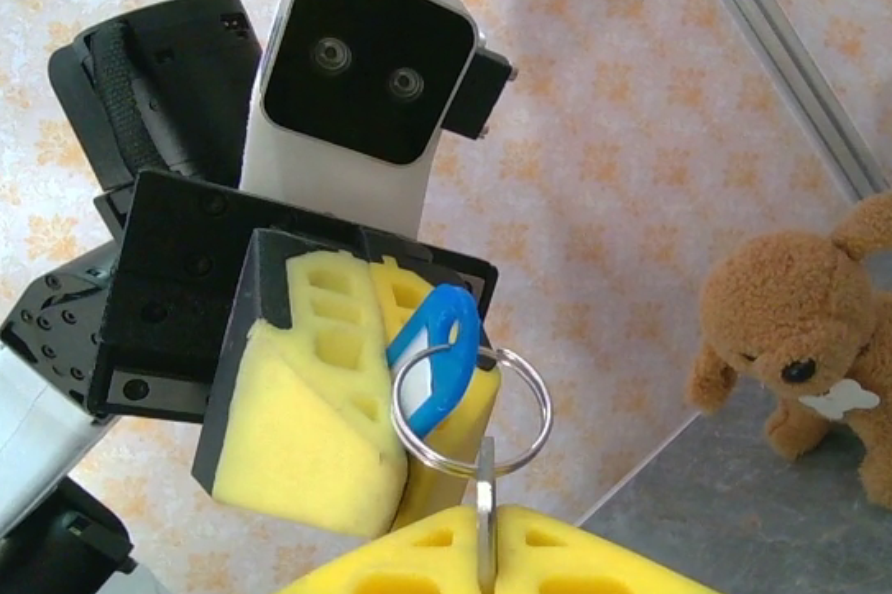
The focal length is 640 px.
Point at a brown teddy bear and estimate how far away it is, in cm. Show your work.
Location: (889, 365)
Edges: (792, 232), (874, 503)
Size in pixels = √((874 − 792)² + (503 − 232)²) = 283 px
Physical size ≈ 21.0 cm
Depth = focal length × physical size ÷ size in pixels = 640 × 21.0 ÷ 283 = 47.5 cm
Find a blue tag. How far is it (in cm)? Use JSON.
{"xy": [436, 384], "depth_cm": 10.3}
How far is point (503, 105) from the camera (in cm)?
72.4
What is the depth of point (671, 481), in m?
0.668
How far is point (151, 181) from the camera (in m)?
0.142
